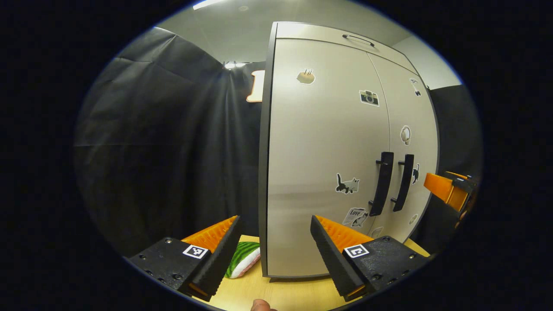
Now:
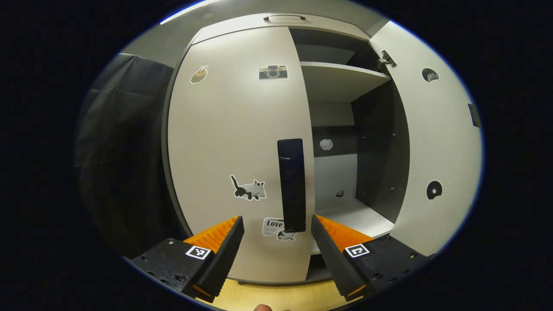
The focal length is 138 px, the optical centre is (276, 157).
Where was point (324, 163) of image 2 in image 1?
hidden
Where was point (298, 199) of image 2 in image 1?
[384, 191]
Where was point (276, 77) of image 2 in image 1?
[372, 102]
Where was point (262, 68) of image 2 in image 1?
[362, 91]
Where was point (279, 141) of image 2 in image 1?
[383, 152]
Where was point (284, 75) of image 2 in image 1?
[376, 102]
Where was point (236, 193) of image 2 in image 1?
[338, 188]
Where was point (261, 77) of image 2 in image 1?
[362, 99]
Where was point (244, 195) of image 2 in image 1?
[343, 190]
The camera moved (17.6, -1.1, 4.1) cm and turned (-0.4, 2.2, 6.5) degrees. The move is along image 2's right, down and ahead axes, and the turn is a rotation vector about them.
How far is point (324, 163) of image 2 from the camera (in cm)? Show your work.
Same point in image 1: hidden, so can't triangulate
Estimated depth ≈ 53.7 cm
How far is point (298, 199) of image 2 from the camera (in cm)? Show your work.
Same point in image 1: (384, 191)
Lens distortion: too large to triangulate
Estimated depth ≈ 16.1 cm
